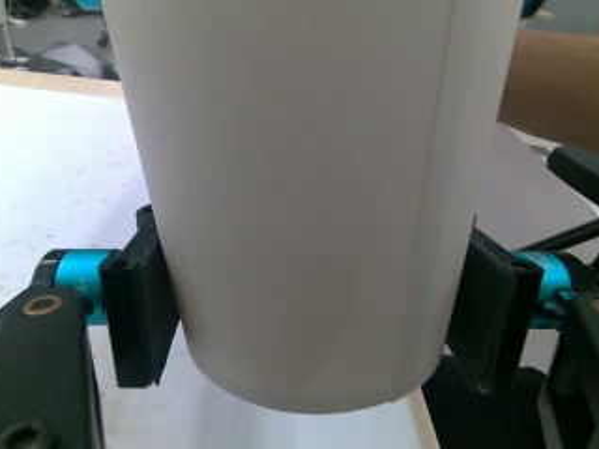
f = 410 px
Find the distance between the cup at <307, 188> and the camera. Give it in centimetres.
4.8 centimetres
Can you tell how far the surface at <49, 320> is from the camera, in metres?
0.053 metres
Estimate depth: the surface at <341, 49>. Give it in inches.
1.6 inches
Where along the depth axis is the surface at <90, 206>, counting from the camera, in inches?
11.7 inches
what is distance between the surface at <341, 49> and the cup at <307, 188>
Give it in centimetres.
1.5 centimetres
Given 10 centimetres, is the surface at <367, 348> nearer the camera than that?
yes
